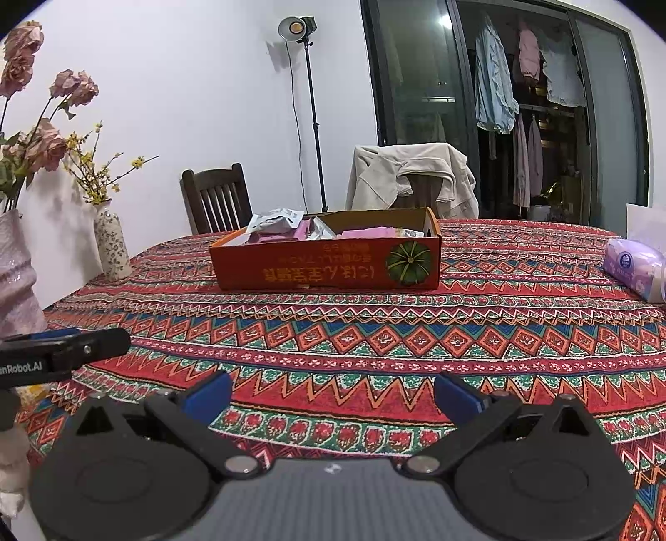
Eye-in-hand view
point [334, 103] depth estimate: 172.7cm
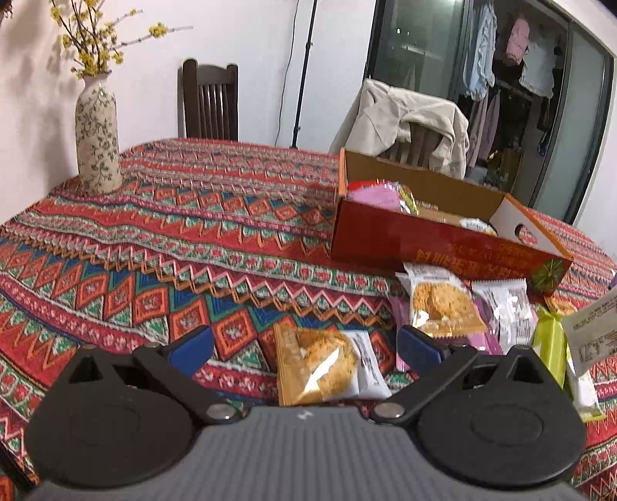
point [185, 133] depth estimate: 76.4cm
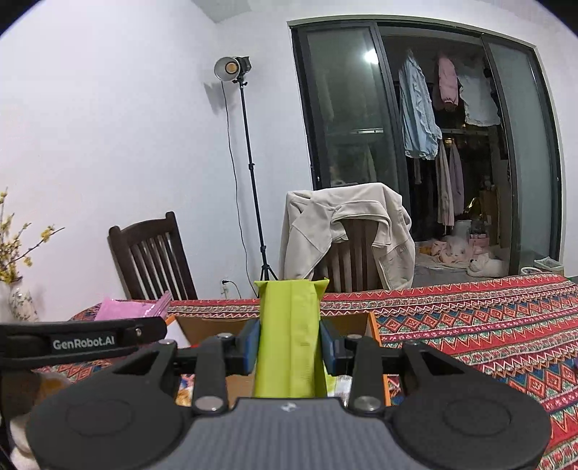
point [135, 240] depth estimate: 89.7cm
